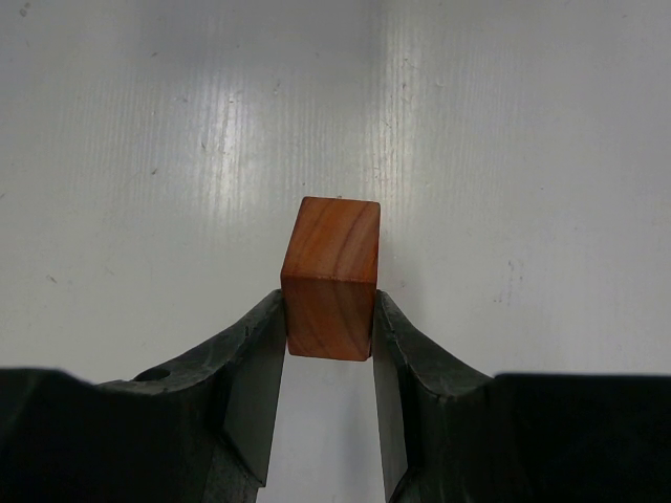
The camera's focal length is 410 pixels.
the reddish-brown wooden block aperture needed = 0.03 m
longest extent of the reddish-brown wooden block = 0.06 m
